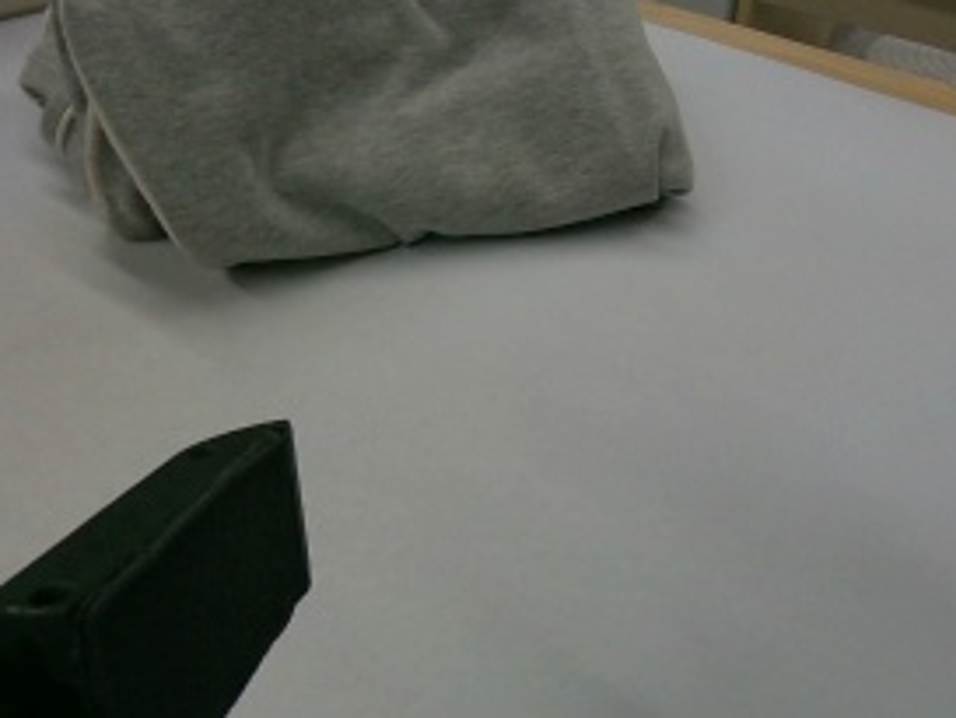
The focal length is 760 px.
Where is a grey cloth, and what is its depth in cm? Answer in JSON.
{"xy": [292, 117], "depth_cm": 22.9}
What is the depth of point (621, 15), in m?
0.257
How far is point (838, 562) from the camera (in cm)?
18.0
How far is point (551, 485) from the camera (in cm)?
19.2
